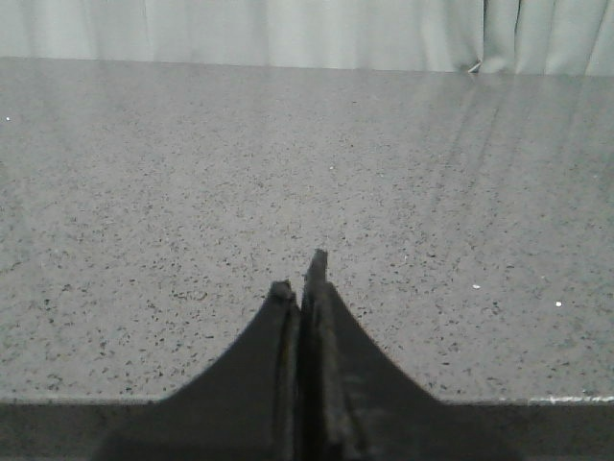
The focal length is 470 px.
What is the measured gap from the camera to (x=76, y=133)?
470 mm

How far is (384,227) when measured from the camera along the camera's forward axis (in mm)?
331

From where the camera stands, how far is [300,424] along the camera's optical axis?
9.4 cm

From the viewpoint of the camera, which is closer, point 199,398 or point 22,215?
point 199,398

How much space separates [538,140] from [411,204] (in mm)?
221

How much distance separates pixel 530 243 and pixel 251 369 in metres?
0.29

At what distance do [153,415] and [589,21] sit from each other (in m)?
0.88

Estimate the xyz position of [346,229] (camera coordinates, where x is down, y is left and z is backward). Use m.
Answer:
(0.014, -0.027, -0.327)

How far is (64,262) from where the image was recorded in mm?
283

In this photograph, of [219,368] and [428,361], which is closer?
[219,368]

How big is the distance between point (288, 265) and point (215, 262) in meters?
0.04

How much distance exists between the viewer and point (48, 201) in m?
0.35

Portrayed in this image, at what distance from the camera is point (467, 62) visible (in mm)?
765

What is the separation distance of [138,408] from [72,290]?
0.300ft

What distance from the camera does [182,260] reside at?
288mm

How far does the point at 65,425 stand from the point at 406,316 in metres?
0.17

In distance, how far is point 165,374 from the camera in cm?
21.2

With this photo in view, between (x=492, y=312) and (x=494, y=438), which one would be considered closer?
(x=494, y=438)

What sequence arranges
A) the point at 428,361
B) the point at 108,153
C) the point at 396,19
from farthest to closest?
the point at 396,19, the point at 108,153, the point at 428,361

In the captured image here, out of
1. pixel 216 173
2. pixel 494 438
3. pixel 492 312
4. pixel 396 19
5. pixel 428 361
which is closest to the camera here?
pixel 494 438

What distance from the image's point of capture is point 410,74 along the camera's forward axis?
0.74m

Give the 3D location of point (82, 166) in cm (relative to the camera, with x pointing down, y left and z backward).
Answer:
(-3.6, 19.0, -40.1)

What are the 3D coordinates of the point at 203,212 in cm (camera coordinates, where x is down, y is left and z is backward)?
(0.3, 7.5, -34.0)
